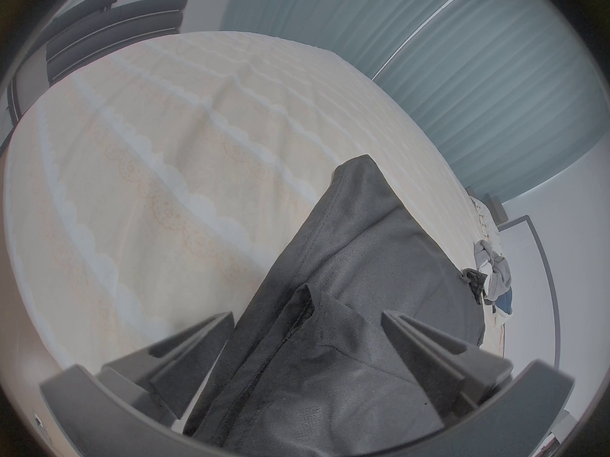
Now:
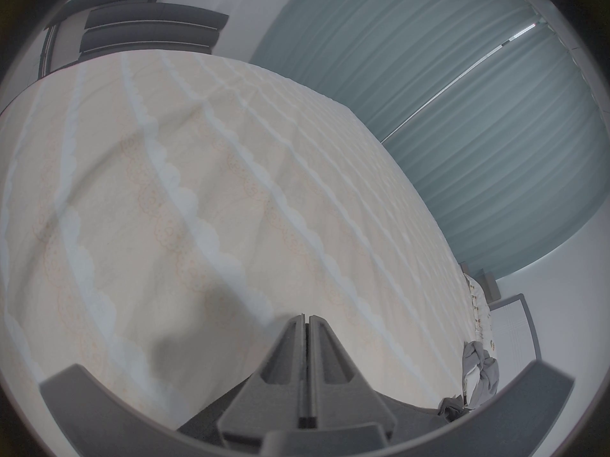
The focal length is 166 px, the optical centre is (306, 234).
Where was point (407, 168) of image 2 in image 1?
[401, 100]
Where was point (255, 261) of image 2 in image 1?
[322, 137]
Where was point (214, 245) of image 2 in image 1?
[301, 129]
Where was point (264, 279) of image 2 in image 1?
[329, 145]
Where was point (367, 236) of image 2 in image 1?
[375, 138]
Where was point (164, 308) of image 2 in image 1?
[291, 151]
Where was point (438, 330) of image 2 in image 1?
[444, 214]
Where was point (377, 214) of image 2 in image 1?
[379, 128]
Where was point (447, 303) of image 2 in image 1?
[450, 203]
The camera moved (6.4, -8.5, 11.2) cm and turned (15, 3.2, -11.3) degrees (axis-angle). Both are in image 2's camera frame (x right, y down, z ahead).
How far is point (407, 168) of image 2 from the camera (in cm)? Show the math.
In image 1: (401, 100)
Lens distortion: too large to triangulate
Estimated depth ≈ 107.1 cm
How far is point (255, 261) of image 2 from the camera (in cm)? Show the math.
In image 1: (322, 137)
Lens distortion: too large to triangulate
Estimated depth ≈ 11.3 cm
